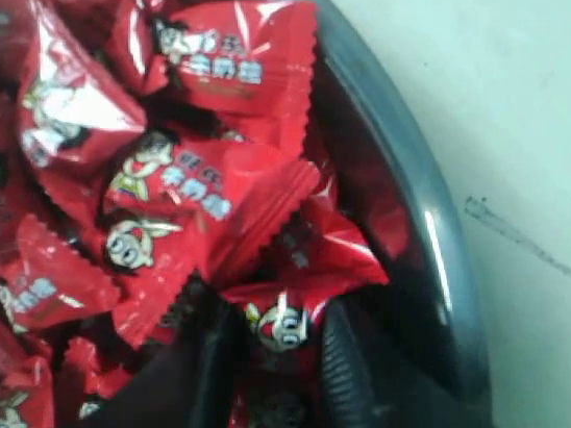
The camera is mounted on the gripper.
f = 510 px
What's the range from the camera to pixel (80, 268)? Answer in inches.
4.1 inches or so.
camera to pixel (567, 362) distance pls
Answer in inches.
5.1 inches.
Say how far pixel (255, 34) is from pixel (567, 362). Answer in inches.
It comes to 4.3 inches.
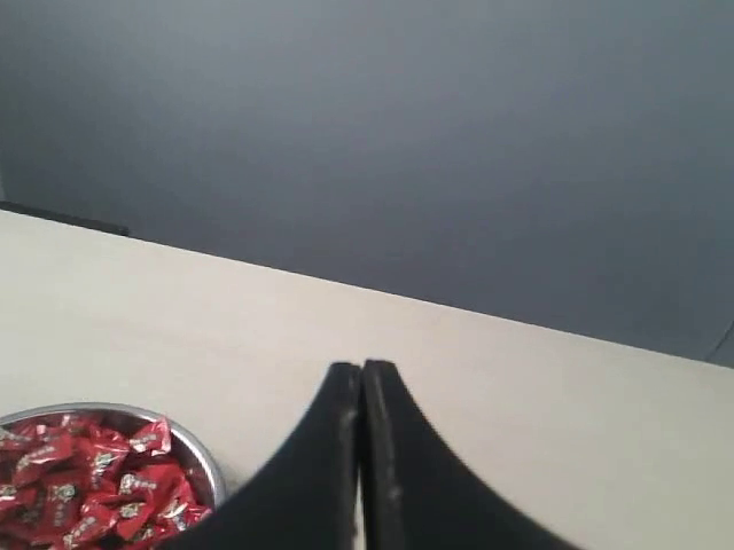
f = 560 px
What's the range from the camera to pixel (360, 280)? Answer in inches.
40.4 inches or so.
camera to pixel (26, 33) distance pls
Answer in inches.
36.4 inches.
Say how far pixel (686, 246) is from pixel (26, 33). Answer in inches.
It comes to 43.0 inches.
